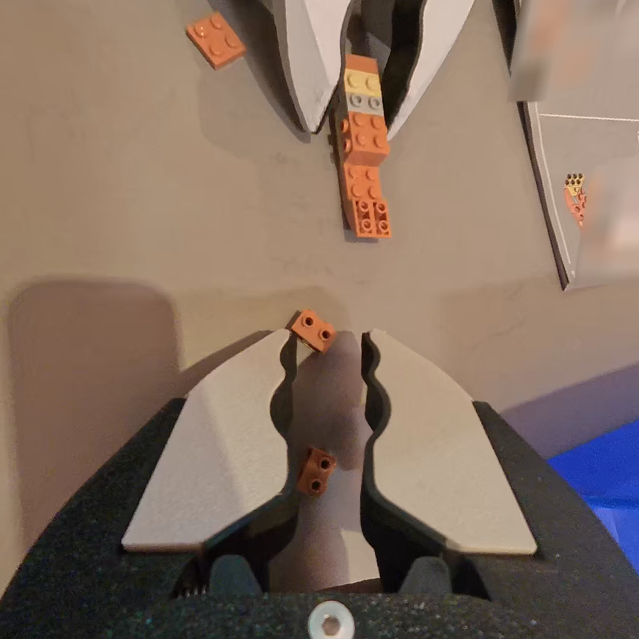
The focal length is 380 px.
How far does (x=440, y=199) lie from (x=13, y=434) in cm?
19.1

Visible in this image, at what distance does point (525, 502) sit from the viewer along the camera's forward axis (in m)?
0.066

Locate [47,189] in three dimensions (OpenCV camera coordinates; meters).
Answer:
(-0.088, -0.041, 0.134)

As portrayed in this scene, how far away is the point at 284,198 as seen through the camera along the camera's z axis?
16.2 cm

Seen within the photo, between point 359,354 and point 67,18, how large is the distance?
157 millimetres

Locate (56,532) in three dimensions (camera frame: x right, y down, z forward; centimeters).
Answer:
(-4.4, 3.6, 6.1)

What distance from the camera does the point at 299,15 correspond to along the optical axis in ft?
0.447

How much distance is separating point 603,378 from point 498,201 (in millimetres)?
113

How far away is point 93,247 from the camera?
13.5 centimetres

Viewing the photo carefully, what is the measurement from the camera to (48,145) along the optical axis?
138mm

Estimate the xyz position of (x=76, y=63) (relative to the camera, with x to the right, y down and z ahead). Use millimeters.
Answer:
(-83, -86, 147)

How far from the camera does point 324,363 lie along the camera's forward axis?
153 mm

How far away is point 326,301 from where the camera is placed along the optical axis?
0.522 ft

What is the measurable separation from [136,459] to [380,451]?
50 mm

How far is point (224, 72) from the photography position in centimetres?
16.5

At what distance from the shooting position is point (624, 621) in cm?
4.8

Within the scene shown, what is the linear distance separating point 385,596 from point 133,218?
0.139 metres

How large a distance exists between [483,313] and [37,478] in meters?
0.187
